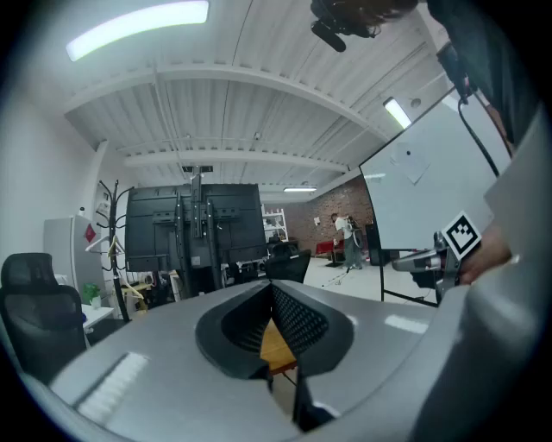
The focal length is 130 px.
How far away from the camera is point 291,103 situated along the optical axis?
144.7 cm

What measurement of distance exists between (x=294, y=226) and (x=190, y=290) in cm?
483.4

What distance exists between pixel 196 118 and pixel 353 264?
4.134 metres

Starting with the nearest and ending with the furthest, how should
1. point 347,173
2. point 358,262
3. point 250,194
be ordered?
point 250,194
point 358,262
point 347,173

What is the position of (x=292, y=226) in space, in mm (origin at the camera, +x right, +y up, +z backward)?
(809, -281, -5307)

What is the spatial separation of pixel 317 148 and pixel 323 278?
112.16 inches

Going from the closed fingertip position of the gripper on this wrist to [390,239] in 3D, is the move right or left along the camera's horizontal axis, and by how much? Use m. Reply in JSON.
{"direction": "right", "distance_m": 0.959}

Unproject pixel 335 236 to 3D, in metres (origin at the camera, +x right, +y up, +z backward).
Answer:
(2.031, -0.557, -3.952)

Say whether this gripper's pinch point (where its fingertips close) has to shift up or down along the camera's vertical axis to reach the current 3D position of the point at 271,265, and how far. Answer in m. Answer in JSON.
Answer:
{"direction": "down", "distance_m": 0.313}

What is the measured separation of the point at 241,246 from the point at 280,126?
198.5 cm

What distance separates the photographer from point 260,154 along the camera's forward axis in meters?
2.409

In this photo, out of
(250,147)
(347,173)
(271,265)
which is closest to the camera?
(271,265)

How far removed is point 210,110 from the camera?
133.5 cm

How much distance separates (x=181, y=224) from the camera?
0.744 metres

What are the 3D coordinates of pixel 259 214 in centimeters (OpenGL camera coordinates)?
(-11.9, 4.5, -110.1)

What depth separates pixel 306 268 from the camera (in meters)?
1.198

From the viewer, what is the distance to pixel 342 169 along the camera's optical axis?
10.847ft

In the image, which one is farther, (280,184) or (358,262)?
(280,184)

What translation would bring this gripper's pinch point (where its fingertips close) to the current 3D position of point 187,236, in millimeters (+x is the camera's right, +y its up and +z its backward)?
(-613, -62, -712)

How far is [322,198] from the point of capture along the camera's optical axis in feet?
14.320

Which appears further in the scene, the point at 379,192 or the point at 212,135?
the point at 212,135

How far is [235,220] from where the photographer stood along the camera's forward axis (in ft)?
3.308

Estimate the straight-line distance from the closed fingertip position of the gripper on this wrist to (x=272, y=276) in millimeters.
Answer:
1025

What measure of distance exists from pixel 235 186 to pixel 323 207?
386.0cm

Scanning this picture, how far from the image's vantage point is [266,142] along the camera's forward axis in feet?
7.254

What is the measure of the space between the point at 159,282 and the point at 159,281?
22mm

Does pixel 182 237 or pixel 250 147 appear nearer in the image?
pixel 182 237
